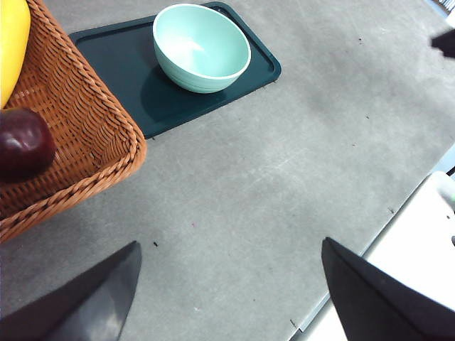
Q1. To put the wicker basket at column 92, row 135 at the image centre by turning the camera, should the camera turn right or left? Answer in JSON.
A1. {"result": "left"}

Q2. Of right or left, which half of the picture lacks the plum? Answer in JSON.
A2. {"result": "right"}

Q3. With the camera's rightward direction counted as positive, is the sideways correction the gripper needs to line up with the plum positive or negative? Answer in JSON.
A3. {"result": "negative"}

